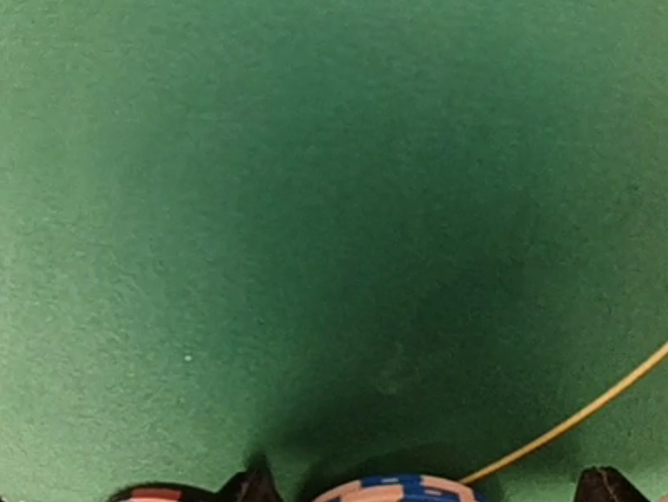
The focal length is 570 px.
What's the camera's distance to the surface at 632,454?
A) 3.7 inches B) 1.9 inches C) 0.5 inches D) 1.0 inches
A)
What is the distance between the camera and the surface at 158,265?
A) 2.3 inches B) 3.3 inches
B)
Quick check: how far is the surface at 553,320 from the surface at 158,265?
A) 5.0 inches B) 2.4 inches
B)
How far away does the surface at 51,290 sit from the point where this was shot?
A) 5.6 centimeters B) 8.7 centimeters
B)
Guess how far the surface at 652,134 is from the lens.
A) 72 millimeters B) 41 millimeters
A)
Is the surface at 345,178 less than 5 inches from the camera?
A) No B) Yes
B)
